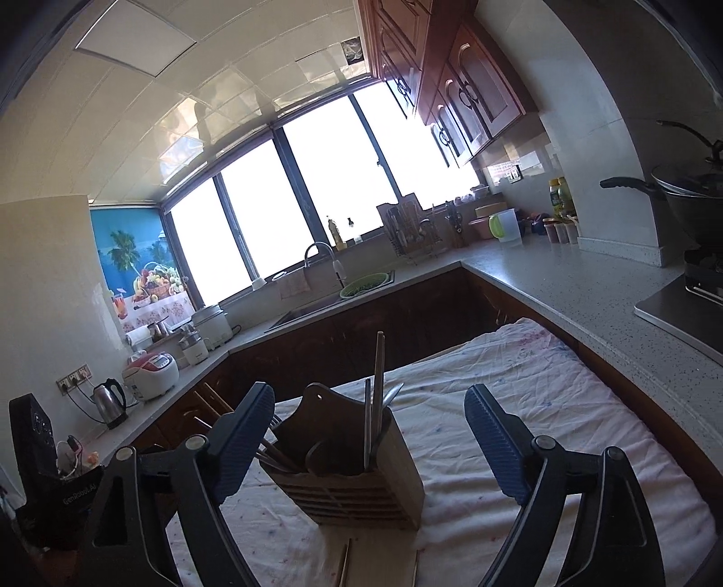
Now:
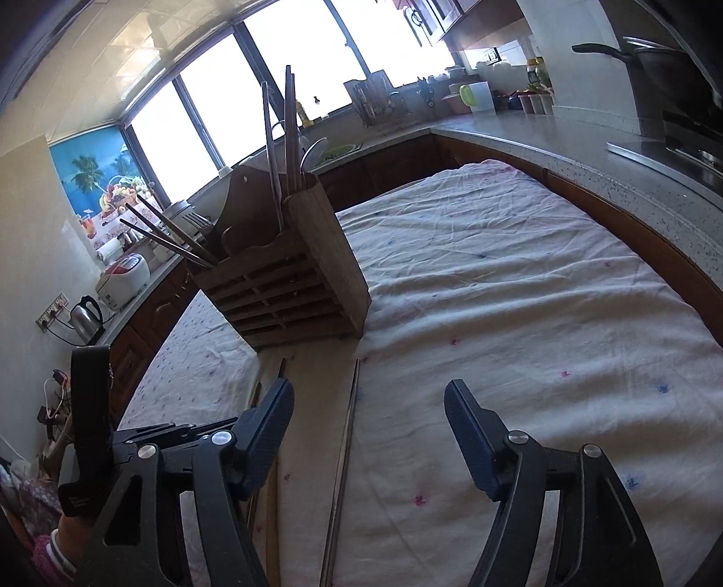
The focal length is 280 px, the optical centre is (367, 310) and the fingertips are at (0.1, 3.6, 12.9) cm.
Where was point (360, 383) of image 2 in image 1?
[419, 568]
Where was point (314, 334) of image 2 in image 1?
[378, 526]
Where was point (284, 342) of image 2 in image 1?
[347, 525]
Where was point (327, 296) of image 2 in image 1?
[397, 510]
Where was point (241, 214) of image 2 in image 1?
[315, 426]
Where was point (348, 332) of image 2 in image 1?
[408, 527]
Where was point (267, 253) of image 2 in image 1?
[350, 482]
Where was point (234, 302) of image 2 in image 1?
[307, 498]
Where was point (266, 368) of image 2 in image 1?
[332, 545]
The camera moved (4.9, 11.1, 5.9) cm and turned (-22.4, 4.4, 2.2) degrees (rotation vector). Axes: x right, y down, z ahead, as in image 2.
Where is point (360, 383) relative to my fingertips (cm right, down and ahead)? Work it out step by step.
In image 1: (419, 568)
Lens distortion: too large to triangulate
Depth by eye ≈ 21.5 cm
Right of the camera ≈ -0.6 cm
Down from the camera ≈ 5.8 cm
Offset = (right, down, depth) − fingertips = (-0.6, 5.8, 21.5) − (0.1, 3.6, 12.9) = (-0.7, 2.2, 8.6) cm
Would closing now pinch that exact spot? no
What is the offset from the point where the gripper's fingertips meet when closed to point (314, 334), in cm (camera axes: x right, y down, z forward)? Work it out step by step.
In image 1: (378, 526)
Lens distortion: too large to triangulate
Depth by eye ≈ 26.9 cm
Right of the camera = (x − centre x) × depth ÷ focal length = (314 − 367) × 26.9 ÷ 280 = -5.1 cm
Down from the camera = (y − centre y) × depth ÷ focal length = (334 − 310) × 26.9 ÷ 280 = 2.3 cm
Offset = (right, down, depth) − fingertips = (-5.1, 2.3, 26.9) − (0.1, 3.6, 12.9) = (-5.2, -1.3, 14.0) cm
Would closing now pinch that exact spot? no
